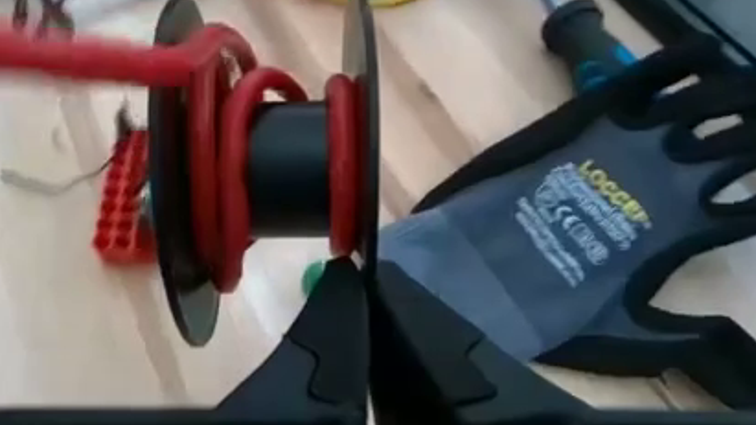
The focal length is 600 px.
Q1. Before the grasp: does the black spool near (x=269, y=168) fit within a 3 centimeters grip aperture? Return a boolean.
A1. True

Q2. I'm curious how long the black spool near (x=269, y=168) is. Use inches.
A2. About 1.0 inches.

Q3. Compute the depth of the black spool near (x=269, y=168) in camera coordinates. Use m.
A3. Estimated at 0.108 meters.

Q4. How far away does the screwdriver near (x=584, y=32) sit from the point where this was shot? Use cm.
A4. Close to 29.8 centimeters.

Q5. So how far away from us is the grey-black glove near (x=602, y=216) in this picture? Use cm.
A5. Maybe 24.2 centimeters.

